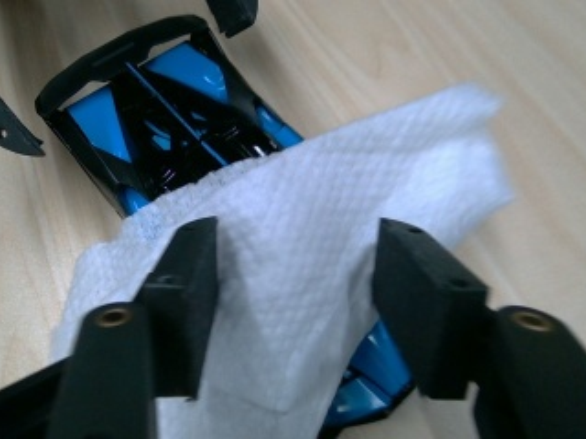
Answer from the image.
d(the white wipe at pixel <328, 240>, the surface at <108, 256>) (cm) = 5.7
distance camera to the white wipe at pixel <328, 240> (cm) = 9.3
the surface at <462, 169> depth (cm) = 10.7
the surface at <242, 321> observed depth (cm) = 8.4
the surface at <108, 256> distance to camera (cm) = 10.1
